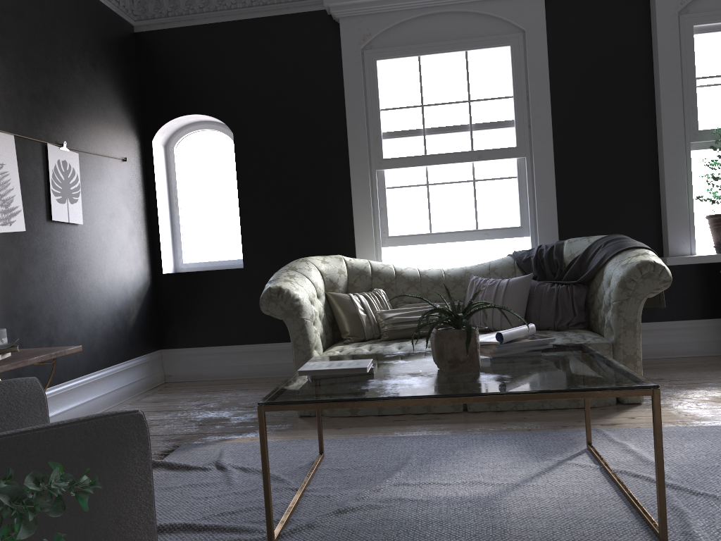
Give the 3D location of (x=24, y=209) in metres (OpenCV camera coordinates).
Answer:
(-2.32, -0.51, 4.30)

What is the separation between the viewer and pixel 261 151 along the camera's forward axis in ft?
19.8

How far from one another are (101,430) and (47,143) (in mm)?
4017

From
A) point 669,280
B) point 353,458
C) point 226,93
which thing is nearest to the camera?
point 353,458

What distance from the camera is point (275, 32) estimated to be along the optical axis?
5968 millimetres

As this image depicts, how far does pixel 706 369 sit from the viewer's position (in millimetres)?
5037

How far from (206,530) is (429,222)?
3848 millimetres

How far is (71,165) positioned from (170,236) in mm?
1659

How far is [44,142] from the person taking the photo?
457 centimetres

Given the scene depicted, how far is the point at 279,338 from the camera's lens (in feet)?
20.0

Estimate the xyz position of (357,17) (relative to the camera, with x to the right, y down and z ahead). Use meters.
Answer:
(-0.03, -2.43, 5.73)

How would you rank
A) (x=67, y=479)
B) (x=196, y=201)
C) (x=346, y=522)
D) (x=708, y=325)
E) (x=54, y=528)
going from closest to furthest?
1. (x=67, y=479)
2. (x=54, y=528)
3. (x=346, y=522)
4. (x=708, y=325)
5. (x=196, y=201)

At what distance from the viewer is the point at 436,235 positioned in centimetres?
582

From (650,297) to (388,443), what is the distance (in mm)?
2275

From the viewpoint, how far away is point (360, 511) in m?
2.67

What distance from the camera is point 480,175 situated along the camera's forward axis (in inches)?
227

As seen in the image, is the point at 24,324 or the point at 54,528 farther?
the point at 24,324

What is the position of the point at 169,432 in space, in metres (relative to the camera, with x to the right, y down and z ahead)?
(-1.30, 1.02, 4.23)

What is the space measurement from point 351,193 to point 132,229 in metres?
2.08

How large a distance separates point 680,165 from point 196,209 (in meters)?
4.63

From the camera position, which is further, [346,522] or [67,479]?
[346,522]

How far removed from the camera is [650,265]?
404 centimetres

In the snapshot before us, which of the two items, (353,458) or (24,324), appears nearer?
(353,458)
